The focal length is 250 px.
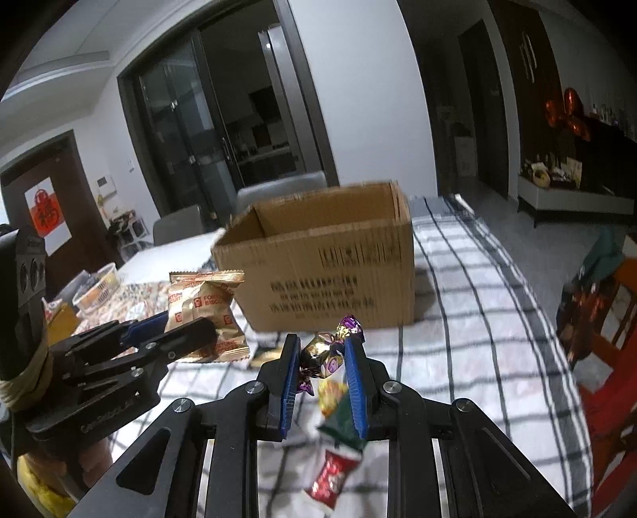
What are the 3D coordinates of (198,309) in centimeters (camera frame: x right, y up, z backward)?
(-8.5, -2.4, -15.3)

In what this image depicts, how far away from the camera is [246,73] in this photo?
258.5 cm

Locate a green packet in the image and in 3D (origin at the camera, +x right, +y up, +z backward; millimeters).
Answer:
(342, 426), at (20, -146, -203)

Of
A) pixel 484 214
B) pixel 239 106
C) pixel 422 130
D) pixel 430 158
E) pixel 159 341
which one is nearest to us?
pixel 159 341

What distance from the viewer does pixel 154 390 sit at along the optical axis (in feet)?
0.281

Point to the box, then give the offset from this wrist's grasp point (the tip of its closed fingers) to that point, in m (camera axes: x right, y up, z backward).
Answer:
(319, 259), offset (-0.004, 0.052, -0.125)

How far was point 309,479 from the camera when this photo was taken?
172mm

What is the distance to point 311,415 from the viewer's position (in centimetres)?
23.4

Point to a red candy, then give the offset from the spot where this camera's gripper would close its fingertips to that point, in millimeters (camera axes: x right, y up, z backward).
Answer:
(331,474), offset (7, -138, -32)

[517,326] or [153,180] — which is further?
[153,180]

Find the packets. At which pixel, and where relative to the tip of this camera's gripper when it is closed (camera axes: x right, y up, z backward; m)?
(203, 311), offset (-0.082, 0.011, -0.024)

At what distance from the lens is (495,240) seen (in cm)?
39.1

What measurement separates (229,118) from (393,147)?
3124 mm

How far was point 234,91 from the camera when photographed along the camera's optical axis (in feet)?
9.090

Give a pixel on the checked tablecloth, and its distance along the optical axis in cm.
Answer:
[478, 339], 25.1 cm

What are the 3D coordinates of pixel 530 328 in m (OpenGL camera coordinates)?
(0.274, -0.070, -0.230)

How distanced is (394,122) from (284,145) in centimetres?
263.4

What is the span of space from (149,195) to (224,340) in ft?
7.260

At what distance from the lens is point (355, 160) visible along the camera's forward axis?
1.314 m

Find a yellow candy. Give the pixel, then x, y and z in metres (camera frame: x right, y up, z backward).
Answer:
[331, 393], at (0.009, -0.123, -0.235)

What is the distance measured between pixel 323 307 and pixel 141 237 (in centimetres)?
229.0

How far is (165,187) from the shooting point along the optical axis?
173.9 cm

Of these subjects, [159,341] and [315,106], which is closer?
[159,341]
